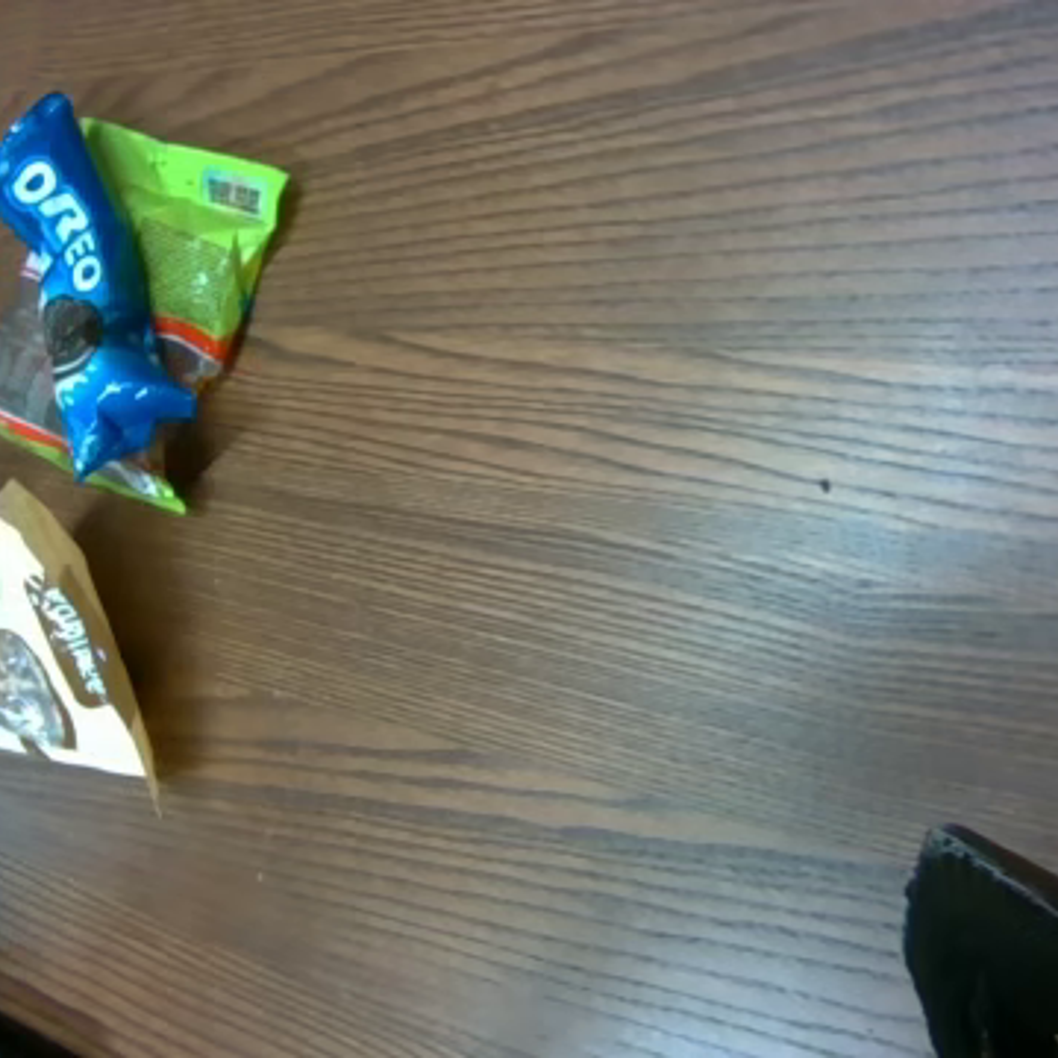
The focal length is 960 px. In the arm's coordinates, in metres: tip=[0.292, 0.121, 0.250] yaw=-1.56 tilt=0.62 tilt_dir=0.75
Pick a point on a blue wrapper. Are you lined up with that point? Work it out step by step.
Blue wrapper: pixel (33, 177)
Going straight down, the gripper lands at: (772, 640)
Gap right in the image ≈ -0.295 m
Gap up in the image ≈ 0.188 m
Image right, in the arm's axes = (cos(yaw), sin(yaw)) = (cos(-1.56), sin(-1.56)) = (0.011, -1.000)
Image up, in the arm's axes = (-sin(yaw), cos(yaw)) = (1.000, 0.011)
Move = gap right * image right + gap up * image up = -0.295 * (0.011, -1.000) + 0.188 * (1.000, 0.011) = (0.185, 0.297) m
New position = tip + move = (0.292, 0.121) + (0.185, 0.297) = (0.477, 0.418) m
Distance to move = sqrt(0.185^2 + 0.297^2) = 0.350 m
Lined up (within 0.02 m)? 0.350 >= 0.02, so no
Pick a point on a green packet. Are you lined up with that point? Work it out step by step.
Green packet: pixel (198, 195)
Going straight down, the gripper lands at: (772, 640)
Gap right in the image ≈ -0.251 m
Gap up in the image ≈ 0.192 m
Image right, in the arm's axes = (cos(yaw), sin(yaw)) = (cos(-1.56), sin(-1.56)) = (0.011, -1.000)
Image up, in the arm's axes = (-sin(yaw), cos(yaw)) = (1.000, 0.011)
Move = gap right * image right + gap up * image up = -0.251 * (0.011, -1.000) + 0.192 * (1.000, 0.011) = (0.189, 0.253) m
New position = tip + move = (0.292, 0.121) + (0.189, 0.253) = (0.481, 0.374) m
Distance to move = sqrt(0.189^2 + 0.253^2) = 0.316 m
Lined up (within 0.02 m)? 0.316 >= 0.02, so no
